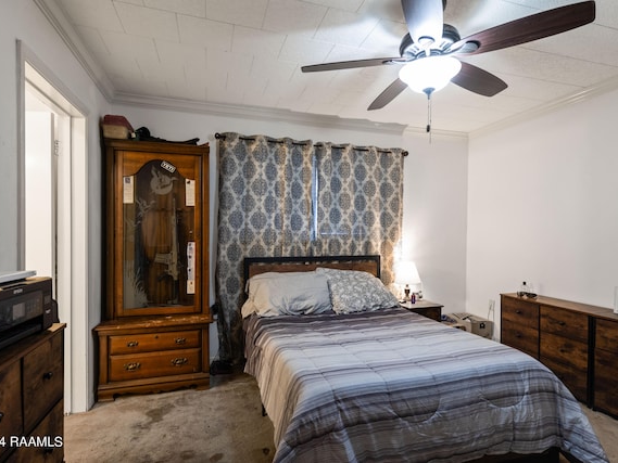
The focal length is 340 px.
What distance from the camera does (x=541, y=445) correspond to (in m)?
1.73

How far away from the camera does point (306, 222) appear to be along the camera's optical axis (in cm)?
367

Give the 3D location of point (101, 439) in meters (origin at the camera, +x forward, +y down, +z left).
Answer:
(2.20, 1.35, 1.34)

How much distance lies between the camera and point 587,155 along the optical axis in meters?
2.96

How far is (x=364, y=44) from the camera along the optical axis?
221cm

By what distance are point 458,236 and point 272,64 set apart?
3.14m

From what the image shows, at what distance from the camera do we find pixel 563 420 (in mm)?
1778

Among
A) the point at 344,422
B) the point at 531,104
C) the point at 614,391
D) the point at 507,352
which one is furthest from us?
the point at 531,104

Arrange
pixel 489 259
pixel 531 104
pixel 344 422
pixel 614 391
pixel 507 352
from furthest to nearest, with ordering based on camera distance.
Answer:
pixel 489 259 → pixel 531 104 → pixel 614 391 → pixel 507 352 → pixel 344 422

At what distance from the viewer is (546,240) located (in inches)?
130

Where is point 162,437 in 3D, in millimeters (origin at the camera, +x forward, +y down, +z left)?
(2233, 1355, 960)

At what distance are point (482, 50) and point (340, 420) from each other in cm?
200

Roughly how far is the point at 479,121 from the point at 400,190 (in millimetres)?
1152

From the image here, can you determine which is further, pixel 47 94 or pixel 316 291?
pixel 316 291

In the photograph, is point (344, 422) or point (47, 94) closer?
point (344, 422)

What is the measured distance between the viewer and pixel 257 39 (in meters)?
2.20

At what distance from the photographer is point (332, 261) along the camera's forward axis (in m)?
3.69

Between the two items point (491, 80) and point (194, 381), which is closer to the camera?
point (491, 80)

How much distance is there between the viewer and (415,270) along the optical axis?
369 centimetres

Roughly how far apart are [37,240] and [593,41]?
4.01m

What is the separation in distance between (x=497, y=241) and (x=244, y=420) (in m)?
3.27

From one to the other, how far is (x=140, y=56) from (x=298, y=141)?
1.65 metres

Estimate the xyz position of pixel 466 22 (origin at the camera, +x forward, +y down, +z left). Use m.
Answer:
(1.96, -1.22, -0.92)
